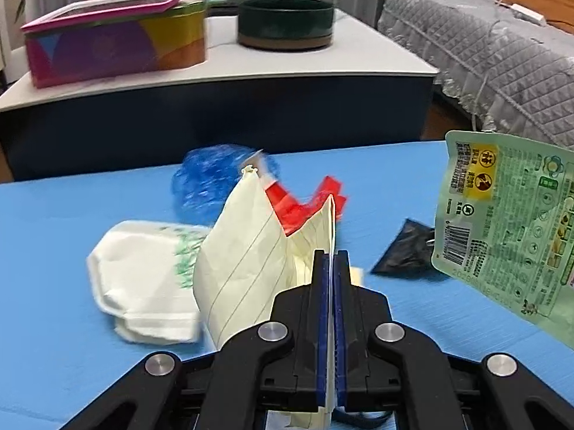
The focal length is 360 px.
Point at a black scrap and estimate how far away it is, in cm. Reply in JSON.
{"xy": [405, 258], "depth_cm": 29.2}
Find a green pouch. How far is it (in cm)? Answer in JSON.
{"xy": [525, 234], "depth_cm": 17.1}
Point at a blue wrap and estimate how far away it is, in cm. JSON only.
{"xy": [209, 176], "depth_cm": 33.7}
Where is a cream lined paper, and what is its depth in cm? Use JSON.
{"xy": [244, 252], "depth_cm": 12.1}
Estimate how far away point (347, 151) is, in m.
0.452
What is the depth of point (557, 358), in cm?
22.3
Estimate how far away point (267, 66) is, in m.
0.407
